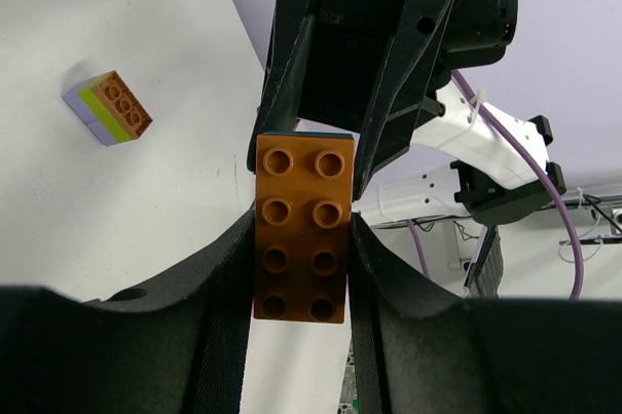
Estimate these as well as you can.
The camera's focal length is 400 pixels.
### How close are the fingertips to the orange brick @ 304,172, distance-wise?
1.1 in

